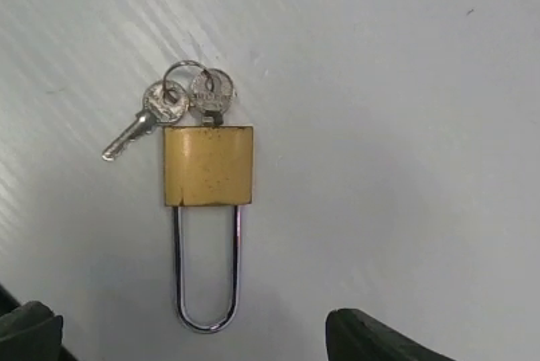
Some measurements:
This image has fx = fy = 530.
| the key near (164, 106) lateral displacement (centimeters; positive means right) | -1.0 |
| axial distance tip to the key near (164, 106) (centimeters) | 6.9 |
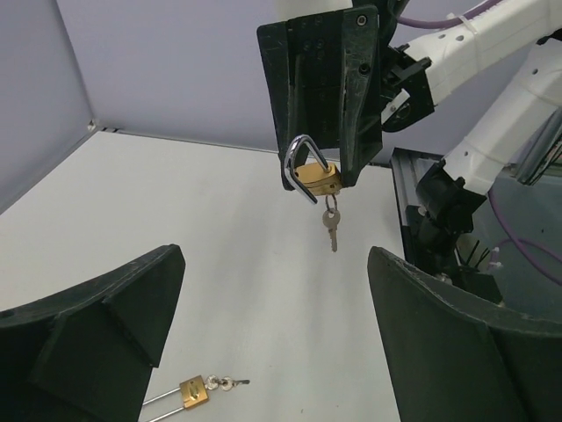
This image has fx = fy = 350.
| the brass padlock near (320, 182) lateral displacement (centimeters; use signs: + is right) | 2.6 |
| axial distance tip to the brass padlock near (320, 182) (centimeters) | 6.7 |
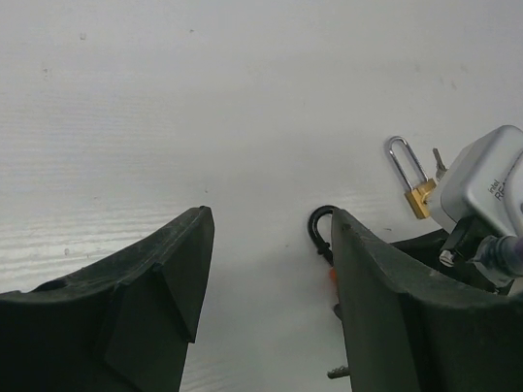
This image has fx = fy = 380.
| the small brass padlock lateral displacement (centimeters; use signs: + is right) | 11.7 |
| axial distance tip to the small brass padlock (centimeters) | 10.8 |
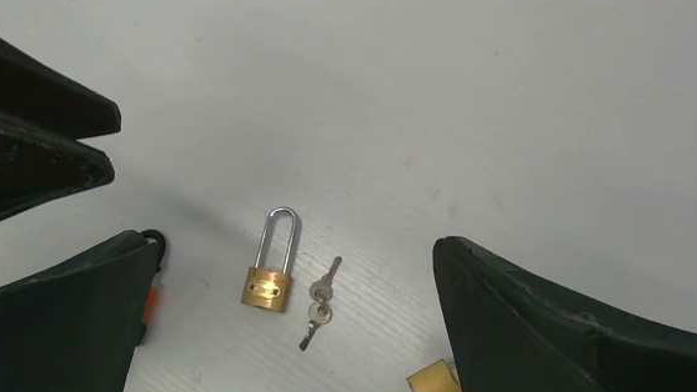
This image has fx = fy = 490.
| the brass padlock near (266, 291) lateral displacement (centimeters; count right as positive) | -2.0 |
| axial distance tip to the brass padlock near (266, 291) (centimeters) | 7.5 |
